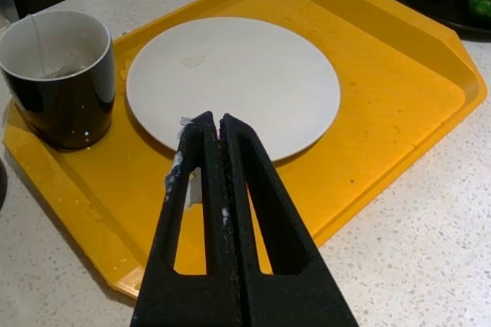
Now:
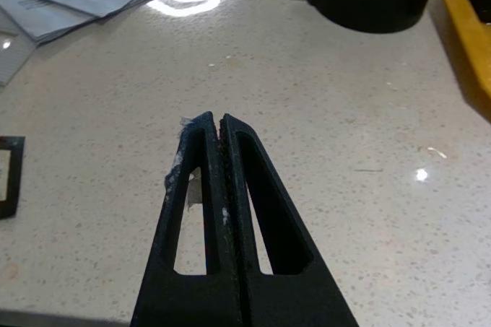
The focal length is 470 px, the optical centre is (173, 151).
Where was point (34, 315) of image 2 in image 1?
out of view
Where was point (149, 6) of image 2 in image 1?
out of view
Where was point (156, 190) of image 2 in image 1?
out of view
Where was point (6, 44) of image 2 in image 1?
out of view
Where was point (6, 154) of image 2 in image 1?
out of view
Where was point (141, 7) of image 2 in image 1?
out of view
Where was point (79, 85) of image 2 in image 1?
out of view
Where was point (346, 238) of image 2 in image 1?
out of view
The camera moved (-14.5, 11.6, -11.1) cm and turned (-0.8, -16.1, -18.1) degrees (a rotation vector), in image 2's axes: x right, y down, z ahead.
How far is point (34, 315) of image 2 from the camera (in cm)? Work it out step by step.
In image 1: out of view, so can't triangulate
Depth by eye ≈ 34.1 cm
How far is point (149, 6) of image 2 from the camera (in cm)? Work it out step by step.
In image 1: out of view, so can't triangulate
Depth by eye ≈ 57.0 cm
